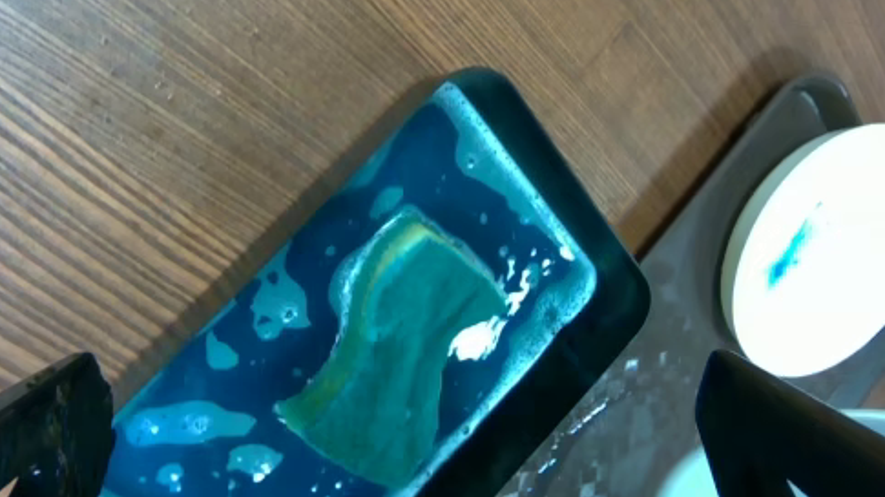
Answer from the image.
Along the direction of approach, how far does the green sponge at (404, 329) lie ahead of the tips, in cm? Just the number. 14.1
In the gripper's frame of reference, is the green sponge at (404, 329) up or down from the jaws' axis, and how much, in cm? 11.0 down
